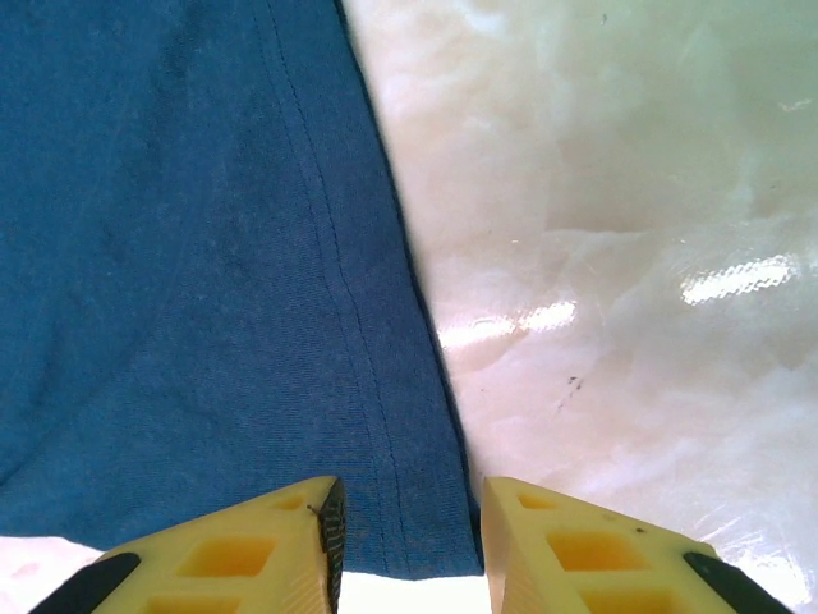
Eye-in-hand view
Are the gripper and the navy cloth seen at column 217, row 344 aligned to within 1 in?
no

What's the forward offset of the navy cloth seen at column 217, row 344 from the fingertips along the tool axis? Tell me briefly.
3.2 in more.

